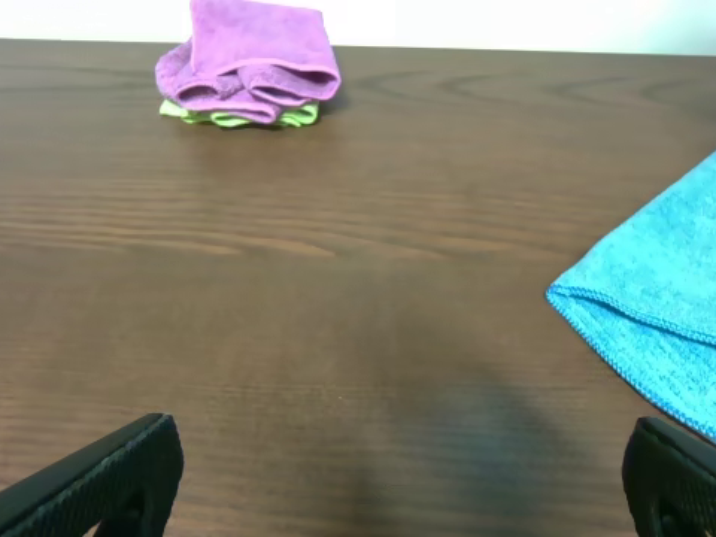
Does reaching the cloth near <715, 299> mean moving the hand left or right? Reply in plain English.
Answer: For the cloth near <715, 299>, it's right.
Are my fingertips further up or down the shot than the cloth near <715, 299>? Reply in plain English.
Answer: The fingertips are further down in the shot.
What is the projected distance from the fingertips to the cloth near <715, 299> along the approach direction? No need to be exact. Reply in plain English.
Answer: Around 191mm to go.
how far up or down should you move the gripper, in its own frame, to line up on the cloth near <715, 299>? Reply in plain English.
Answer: It's 76mm down.
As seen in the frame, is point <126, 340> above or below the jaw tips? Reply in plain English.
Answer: In the frame, point <126, 340> is above the jaw tips.
